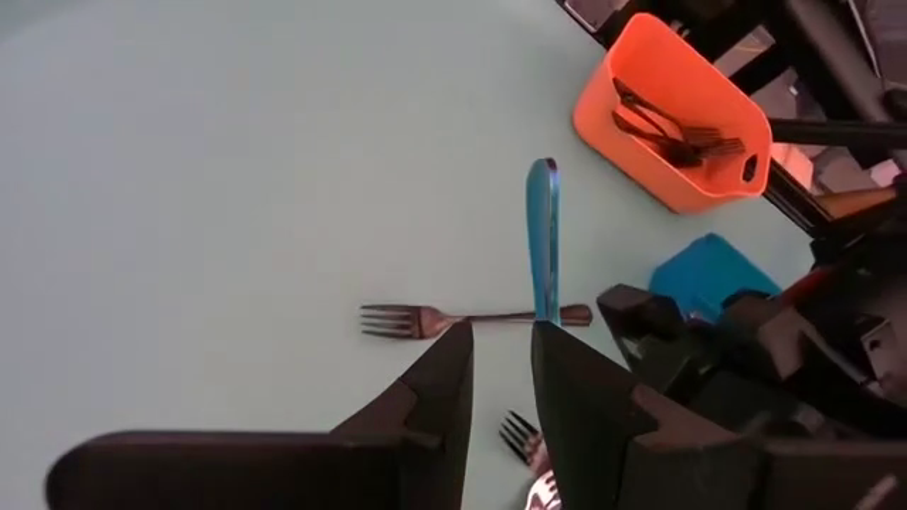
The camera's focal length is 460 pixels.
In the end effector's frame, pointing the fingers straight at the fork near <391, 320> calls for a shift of 5.9 centimeters to the left and 10.1 centimeters down.
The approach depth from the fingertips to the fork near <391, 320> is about 20.2 centimeters.
